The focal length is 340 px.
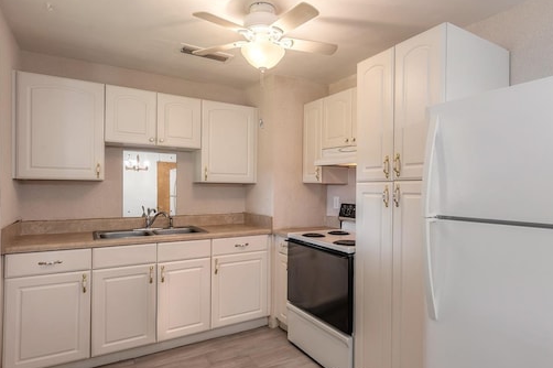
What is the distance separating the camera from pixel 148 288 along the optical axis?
2774mm

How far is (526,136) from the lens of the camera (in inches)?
44.3

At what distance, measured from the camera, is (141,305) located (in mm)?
2751

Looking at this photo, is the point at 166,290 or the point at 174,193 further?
the point at 174,193

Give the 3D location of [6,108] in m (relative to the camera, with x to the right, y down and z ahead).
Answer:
(-1.80, -0.50, 2.40)

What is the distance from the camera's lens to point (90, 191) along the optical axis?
318 centimetres

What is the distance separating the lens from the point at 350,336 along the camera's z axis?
2300 mm

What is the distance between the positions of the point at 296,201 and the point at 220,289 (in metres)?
1.11

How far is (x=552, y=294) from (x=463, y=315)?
0.34 m

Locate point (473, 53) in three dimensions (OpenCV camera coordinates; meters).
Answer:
(1.08, -0.72, 1.84)

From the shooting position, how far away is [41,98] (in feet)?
8.89

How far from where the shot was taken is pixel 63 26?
247 centimetres

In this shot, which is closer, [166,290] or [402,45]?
[402,45]

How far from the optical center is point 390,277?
79.3 inches

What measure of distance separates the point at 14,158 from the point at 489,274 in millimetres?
3083

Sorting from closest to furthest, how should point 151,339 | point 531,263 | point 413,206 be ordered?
point 531,263 < point 413,206 < point 151,339

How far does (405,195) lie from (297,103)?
6.16ft

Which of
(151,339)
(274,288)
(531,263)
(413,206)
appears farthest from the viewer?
(274,288)

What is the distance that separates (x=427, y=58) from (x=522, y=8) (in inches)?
29.0

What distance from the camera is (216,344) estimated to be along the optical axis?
9.79 ft

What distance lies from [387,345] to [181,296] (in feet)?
5.57

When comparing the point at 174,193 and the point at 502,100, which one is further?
the point at 174,193

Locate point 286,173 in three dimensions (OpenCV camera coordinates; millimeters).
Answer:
(111, -103, 3424)
